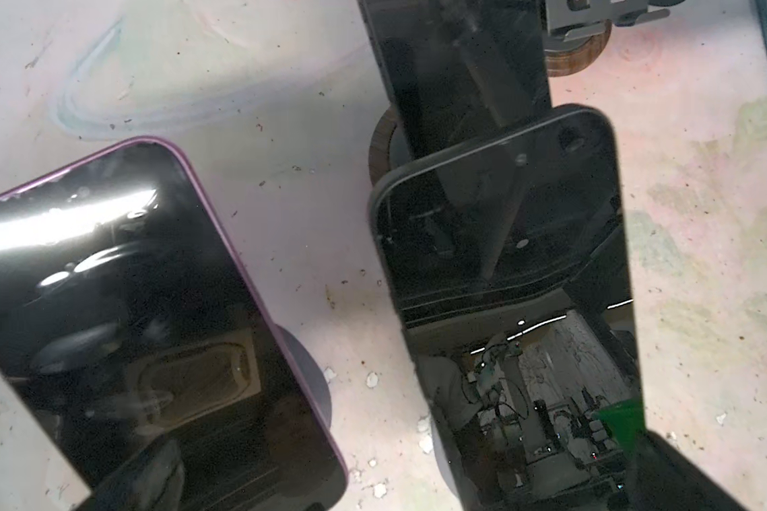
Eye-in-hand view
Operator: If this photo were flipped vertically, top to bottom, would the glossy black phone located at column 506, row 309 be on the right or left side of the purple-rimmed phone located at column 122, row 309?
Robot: right
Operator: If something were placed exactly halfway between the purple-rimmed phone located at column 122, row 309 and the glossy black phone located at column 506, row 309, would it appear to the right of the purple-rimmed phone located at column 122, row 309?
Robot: yes
